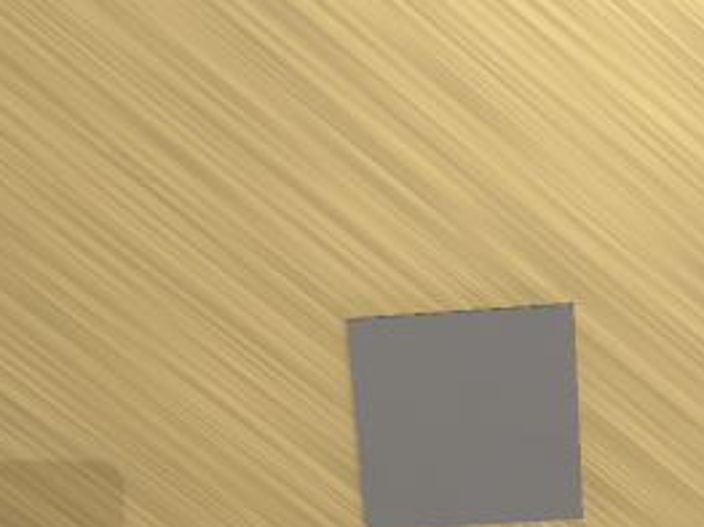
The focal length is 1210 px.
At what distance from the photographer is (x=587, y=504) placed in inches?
10.16

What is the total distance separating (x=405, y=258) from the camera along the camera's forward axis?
0.828ft

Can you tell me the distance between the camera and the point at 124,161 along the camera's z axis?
9.98 inches

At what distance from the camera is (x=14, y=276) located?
0.849 feet

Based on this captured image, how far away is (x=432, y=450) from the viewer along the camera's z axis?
0.26 metres

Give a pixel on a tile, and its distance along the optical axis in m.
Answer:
(467, 418), 0.255 m

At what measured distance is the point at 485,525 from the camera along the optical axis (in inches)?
10.25

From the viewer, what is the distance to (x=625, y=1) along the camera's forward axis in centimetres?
24.1
